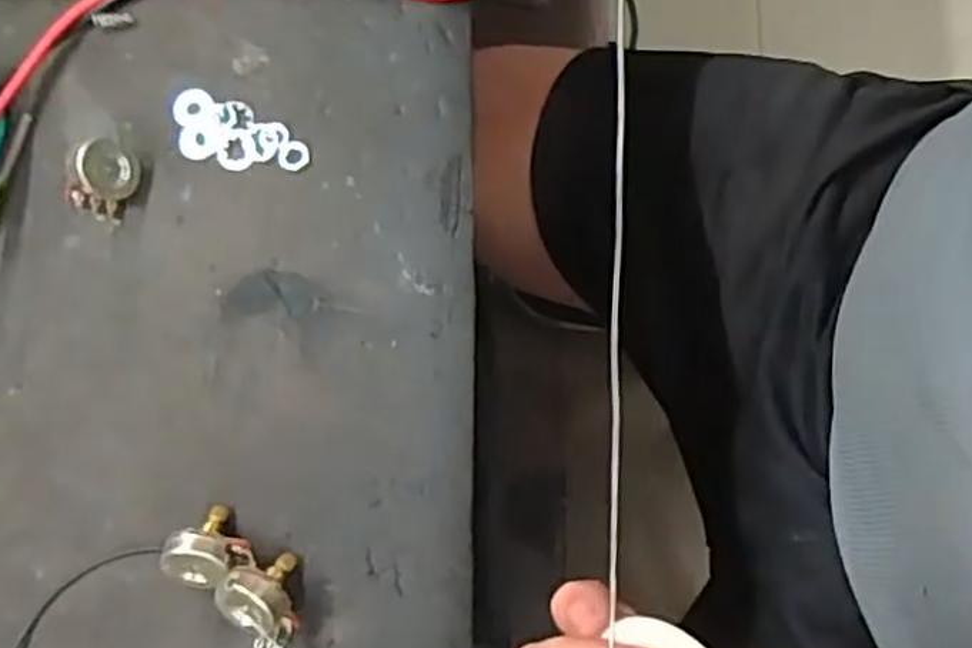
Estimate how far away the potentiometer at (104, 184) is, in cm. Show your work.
Endpoints: (104, 137), (104, 221)
Physical size ≈ 3.2 cm
Size in pixels = 221 - 137 = 84 px
Focal length ≈ 930 px
Depth = focal length · physical size / size in pixels = 930 · 3.2 / 84 = 35.4 cm
